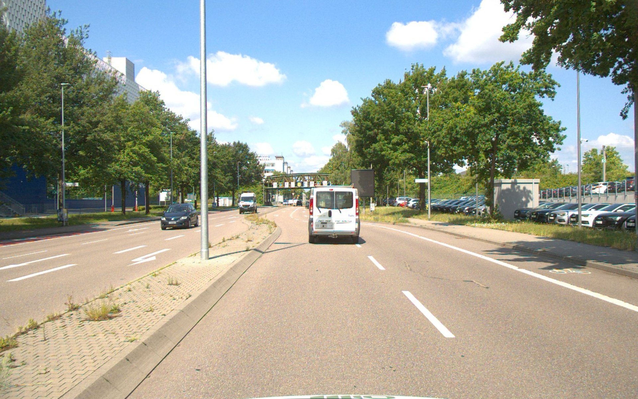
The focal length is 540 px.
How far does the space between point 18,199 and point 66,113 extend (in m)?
27.5

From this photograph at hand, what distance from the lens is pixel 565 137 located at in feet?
93.1

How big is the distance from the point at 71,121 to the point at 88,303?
42.2 metres

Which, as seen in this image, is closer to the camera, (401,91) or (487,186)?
(487,186)

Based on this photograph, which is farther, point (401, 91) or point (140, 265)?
point (401, 91)

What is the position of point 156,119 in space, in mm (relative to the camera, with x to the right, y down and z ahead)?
(-21453, -9378, 68503)

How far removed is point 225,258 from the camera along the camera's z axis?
41.4ft

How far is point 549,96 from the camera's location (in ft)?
93.5

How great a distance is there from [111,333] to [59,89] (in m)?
42.9

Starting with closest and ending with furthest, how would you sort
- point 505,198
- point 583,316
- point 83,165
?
point 583,316 → point 505,198 → point 83,165

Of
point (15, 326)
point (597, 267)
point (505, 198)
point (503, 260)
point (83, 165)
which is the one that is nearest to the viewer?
point (15, 326)

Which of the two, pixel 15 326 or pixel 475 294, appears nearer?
pixel 15 326

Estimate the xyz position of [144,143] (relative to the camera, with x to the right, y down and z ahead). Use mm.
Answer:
(-20473, -5690, 61143)

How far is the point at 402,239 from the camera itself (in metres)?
22.0

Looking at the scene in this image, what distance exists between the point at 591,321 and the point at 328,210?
1199 centimetres

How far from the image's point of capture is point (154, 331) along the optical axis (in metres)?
5.61

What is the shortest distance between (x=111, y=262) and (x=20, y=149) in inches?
986

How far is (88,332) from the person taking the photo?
5534 mm

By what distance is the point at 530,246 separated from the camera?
17772 mm

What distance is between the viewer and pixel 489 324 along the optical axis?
691 cm

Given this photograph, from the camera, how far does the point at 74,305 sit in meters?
8.14

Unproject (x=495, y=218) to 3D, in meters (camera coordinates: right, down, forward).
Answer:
(10.15, 1.28, 31.87)

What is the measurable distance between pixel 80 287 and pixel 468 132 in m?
24.1
